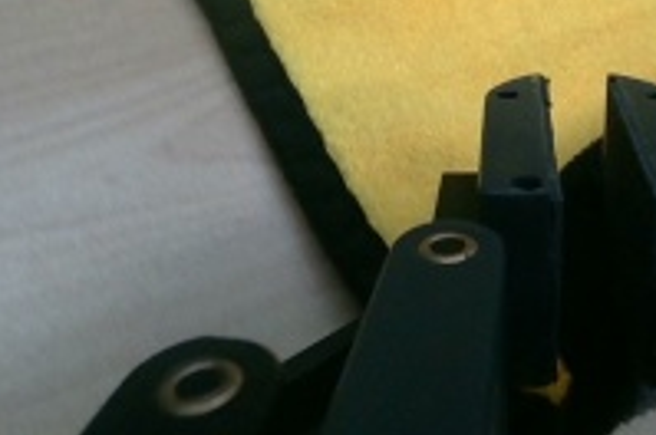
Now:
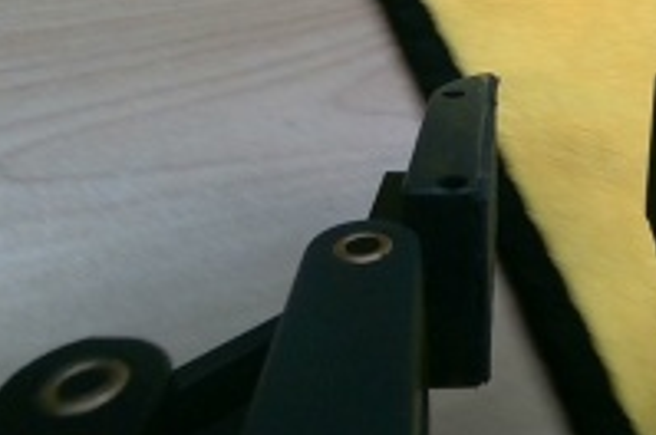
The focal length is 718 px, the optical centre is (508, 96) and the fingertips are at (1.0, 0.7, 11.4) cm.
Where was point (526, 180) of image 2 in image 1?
[366, 190]
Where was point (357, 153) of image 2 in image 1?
[190, 205]
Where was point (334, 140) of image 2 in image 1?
[163, 193]
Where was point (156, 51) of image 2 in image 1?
out of view
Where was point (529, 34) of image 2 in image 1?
[370, 42]
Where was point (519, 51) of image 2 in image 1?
[359, 59]
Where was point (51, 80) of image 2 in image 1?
out of view
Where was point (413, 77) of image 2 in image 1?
[250, 113]
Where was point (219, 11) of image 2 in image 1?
[28, 58]
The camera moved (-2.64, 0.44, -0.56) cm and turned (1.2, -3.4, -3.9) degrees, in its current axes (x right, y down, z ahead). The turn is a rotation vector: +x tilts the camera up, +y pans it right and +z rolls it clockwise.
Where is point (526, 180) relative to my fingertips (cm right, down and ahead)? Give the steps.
Same point in image 1: (366, 190)
Lens distortion: small
Corrected for the turn = (366, 190) rotated by (-1.2, 3.4, 3.9) degrees = (403, 196)
Disparity in x = 403 - 526 = -123 px
Pixels from centre = 403 - 508 = -105 px
Depth = (focal length * move right - pixels from centre * move ahead) / disparity = (718 * (-2.64) - (-105) * (-0.56)) / (-123) = (-1895.52 - 58.8) / (-123) = -1954.32 / (-123) = 15.9 cm
Right of the camera = (x - centre x) * depth / focal length = (526 - 508) * 15.9 / 718 = 0.4 cm
Down from the camera = (y - centre y) * depth / focal length = (180 - 96) * 15.9 / 718 = 1.9 cm
Offset = (right, down, depth) - fingertips = (0.4, 1.9, 15.9) - (1.0, 0.7, 11.4) = (-0.6, 1.2, 4.5) cm
Is that point where the fingertips would close? no
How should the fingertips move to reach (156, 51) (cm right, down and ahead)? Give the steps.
Same point in image 1: out of view, so can't triangulate
Estimated depth: about 14.3 cm
Right of the camera = (x - centre x) * depth / focal length = (156 - 508) * 14.3 / 718 = -7.0 cm
Down from the camera = (y - centre y) * depth / focal length = (51 - 96) * 14.3 / 718 = -0.9 cm
Offset = (right, down, depth) - fingertips = (-7.0, -0.9, 14.3) - (1.0, 0.7, 11.4) = (-8.0, -1.6, 2.9) cm
Is that point where the fingertips would close? no
